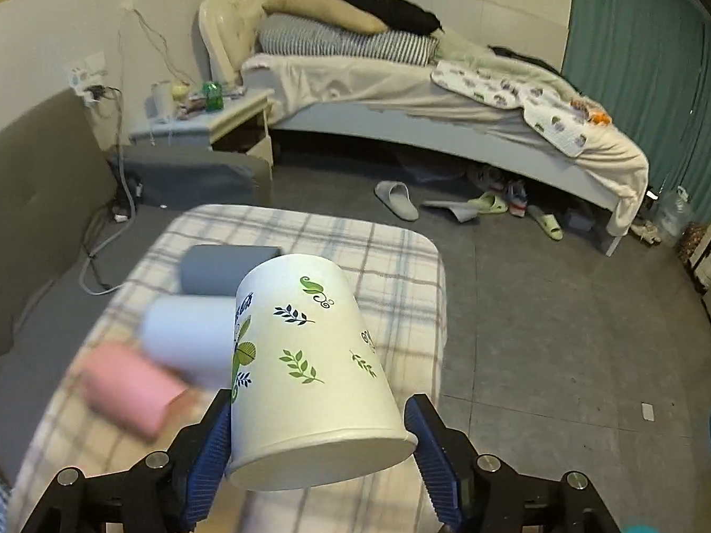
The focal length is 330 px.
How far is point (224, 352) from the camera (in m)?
0.249
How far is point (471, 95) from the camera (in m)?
0.977
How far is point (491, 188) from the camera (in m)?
1.393
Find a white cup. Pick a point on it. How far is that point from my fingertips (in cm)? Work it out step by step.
Where the fingertips would meet: at (325, 402), depth ~ 12.9 cm
White cup: at (316, 414), depth ~ 8.1 cm
Ahead = object depth - fingertip depth = 8.1 - 12.9 = -4.8 cm
Right of the fingertips ~ -0.3 cm
Down from the fingertips ~ -1.0 cm
Total distance = sqrt(ahead**2 + right**2 + down**2) = sqrt((-4.8)**2 + (-0.3)**2 + (-1.0)**2) = 4.9 cm
